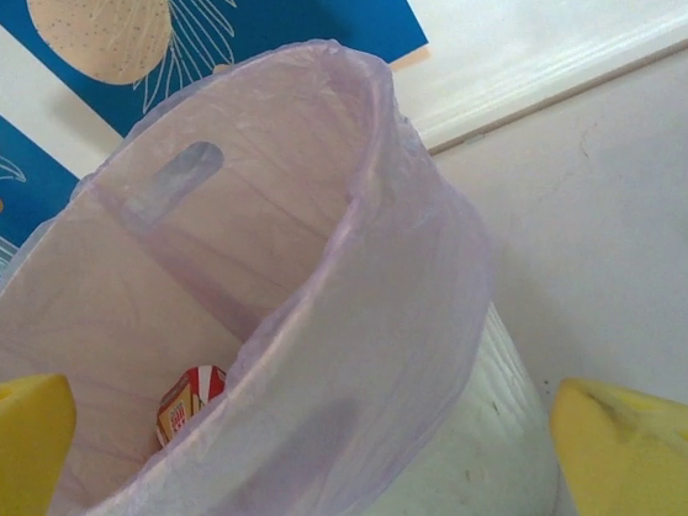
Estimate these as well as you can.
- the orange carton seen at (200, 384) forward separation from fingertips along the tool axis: 16.7 cm.
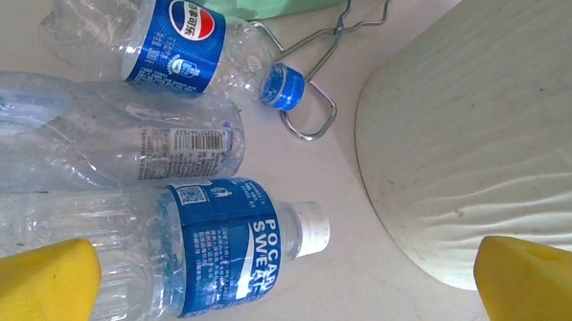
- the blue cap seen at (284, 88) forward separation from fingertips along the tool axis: 16.5 cm.
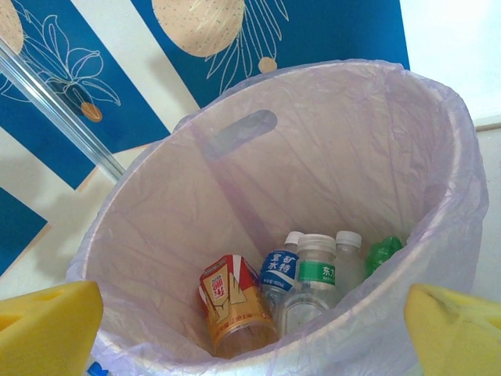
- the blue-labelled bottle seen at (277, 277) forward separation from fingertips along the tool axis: 19.5 cm.
